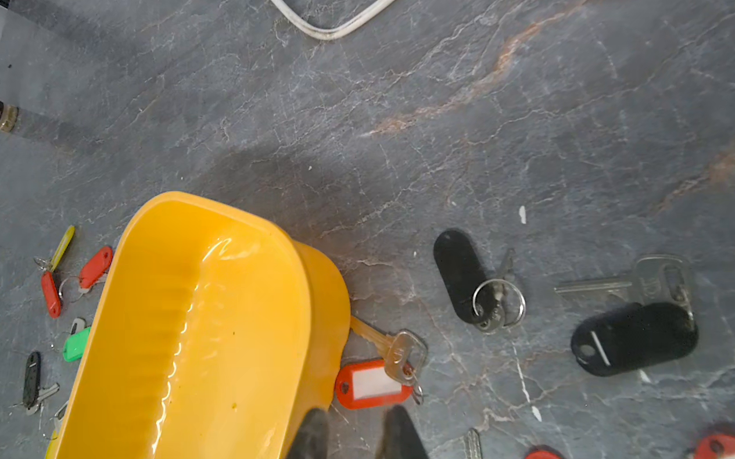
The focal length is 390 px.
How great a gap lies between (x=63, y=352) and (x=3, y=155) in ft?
1.066

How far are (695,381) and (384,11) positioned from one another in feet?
0.840

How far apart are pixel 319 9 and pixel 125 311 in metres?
0.253

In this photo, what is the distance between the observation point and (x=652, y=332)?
0.179 m

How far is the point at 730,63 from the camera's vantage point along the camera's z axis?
17.9cm

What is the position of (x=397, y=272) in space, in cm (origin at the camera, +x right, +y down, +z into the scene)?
(1.7, 2.3, 23.9)

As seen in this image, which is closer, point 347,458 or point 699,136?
point 699,136

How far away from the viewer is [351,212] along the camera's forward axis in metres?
0.258

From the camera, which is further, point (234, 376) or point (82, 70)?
point (82, 70)

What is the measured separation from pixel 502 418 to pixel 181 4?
434 mm

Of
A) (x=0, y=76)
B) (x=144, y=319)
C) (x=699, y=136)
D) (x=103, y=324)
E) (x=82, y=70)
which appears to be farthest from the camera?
(x=0, y=76)

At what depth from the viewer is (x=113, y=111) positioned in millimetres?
405

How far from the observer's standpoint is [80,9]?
48.0cm

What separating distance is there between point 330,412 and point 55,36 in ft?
1.943

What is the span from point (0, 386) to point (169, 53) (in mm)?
383

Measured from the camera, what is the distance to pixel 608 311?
190 millimetres

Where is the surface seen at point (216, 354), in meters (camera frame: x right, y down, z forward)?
(-0.111, 0.083, 0.290)

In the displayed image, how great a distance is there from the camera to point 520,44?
0.222 m

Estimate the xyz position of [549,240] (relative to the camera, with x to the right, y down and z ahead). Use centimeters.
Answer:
(9.3, 0.4, 20.4)

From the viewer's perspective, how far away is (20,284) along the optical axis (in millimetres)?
440

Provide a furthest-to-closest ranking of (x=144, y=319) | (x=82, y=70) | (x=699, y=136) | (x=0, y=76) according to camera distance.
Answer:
(x=0, y=76), (x=82, y=70), (x=144, y=319), (x=699, y=136)

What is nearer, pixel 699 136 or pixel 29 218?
pixel 699 136

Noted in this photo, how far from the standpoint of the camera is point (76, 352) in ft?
1.200
